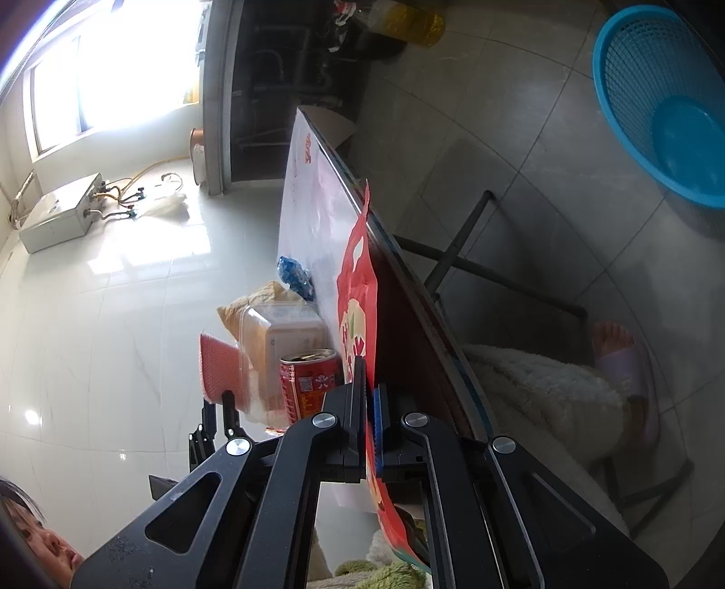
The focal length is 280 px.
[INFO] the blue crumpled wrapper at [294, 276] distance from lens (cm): 36
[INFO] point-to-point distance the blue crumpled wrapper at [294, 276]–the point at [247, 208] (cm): 96
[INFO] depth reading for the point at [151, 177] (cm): 112
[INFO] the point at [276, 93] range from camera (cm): 111
